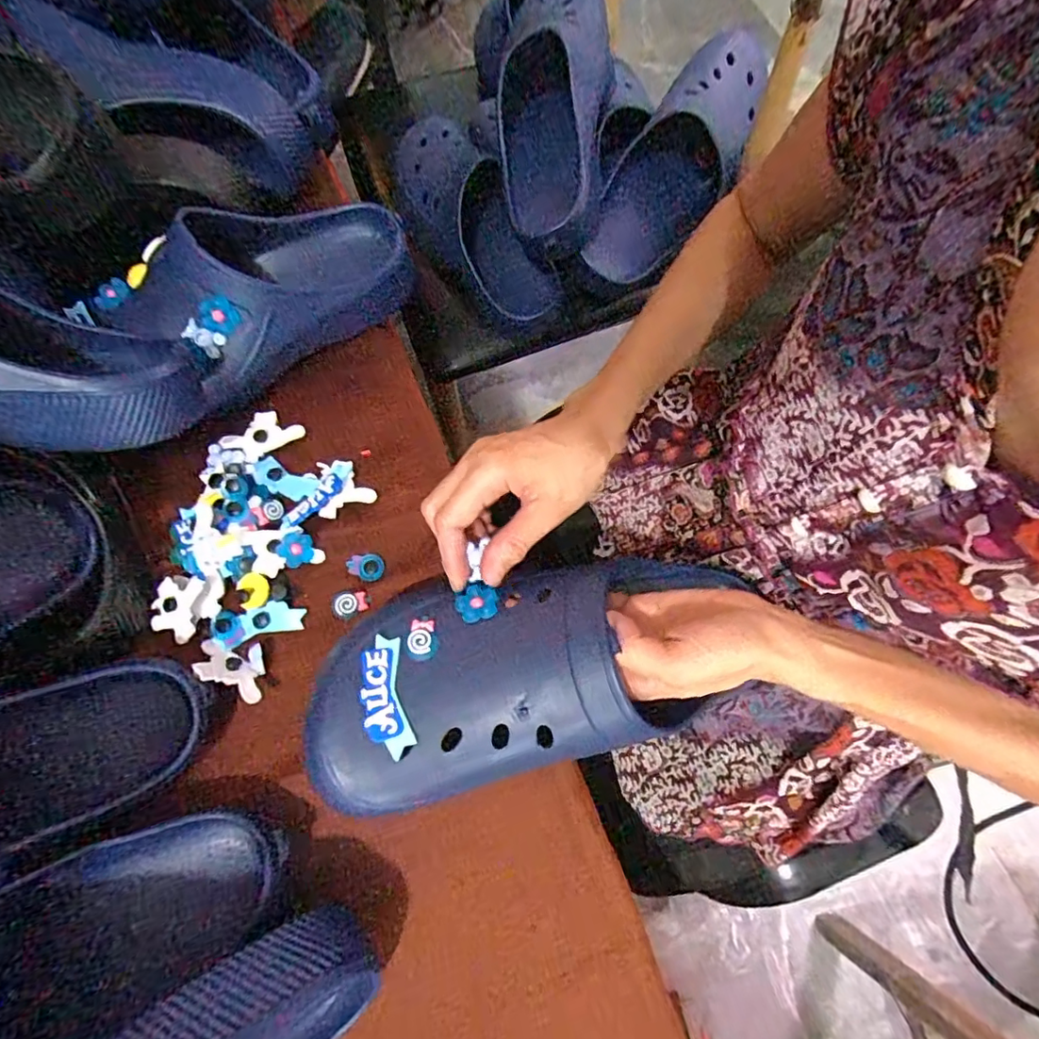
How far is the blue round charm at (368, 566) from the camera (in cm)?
39.1
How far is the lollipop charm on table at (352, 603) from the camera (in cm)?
38.2
